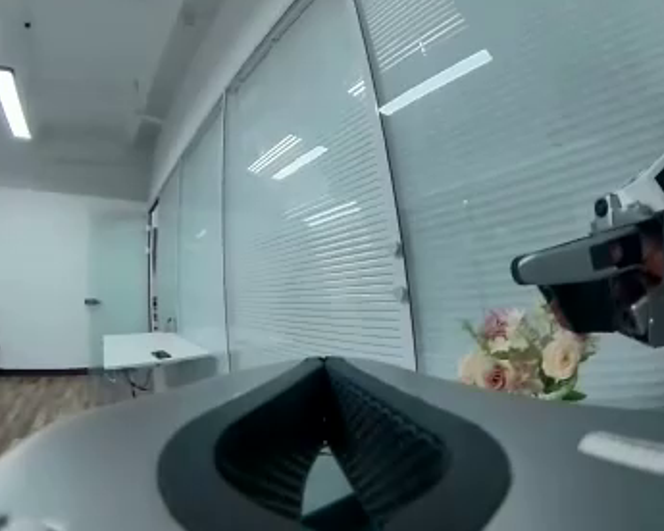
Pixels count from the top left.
From the camera, how far is the spot at (459, 54) (m)?
Depth: 0.54 metres.

Can you tell if the spot at (91, 304) is closer to the camera than the spot at (597, 239)?
no

Compute the depth of the spot at (255, 64) in camera coordinates. (Unit: m)
I'd estimate 1.35 metres.

